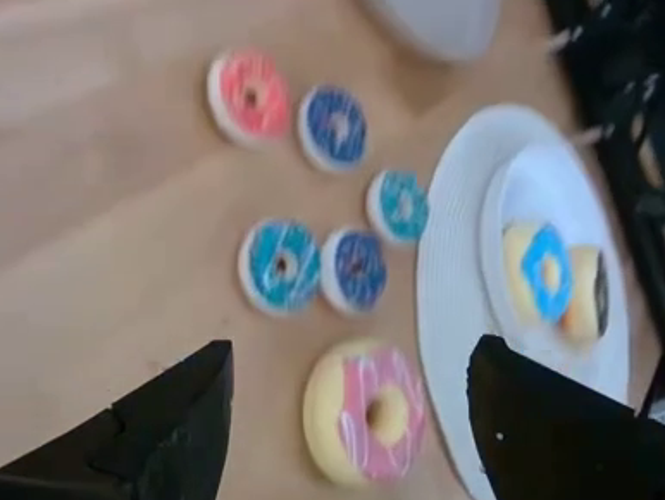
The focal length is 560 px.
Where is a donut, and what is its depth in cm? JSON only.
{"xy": [366, 395], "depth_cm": 30.7}
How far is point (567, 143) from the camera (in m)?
0.578
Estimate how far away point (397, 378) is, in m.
0.324
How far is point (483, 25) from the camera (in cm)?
48.4
